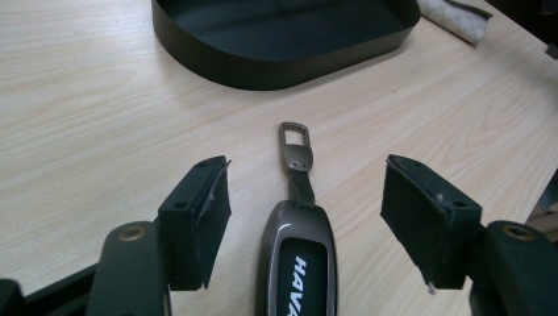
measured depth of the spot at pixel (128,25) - 21.7 cm
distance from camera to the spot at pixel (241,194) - 17.0 cm
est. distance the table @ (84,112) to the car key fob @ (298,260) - 15.0 cm
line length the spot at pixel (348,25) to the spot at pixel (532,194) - 23.4 cm
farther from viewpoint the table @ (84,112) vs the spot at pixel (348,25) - the spot at pixel (348,25)
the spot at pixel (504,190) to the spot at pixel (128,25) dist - 33.1 cm
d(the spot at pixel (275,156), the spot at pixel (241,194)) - 3.7 cm
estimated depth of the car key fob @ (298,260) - 14.0 cm
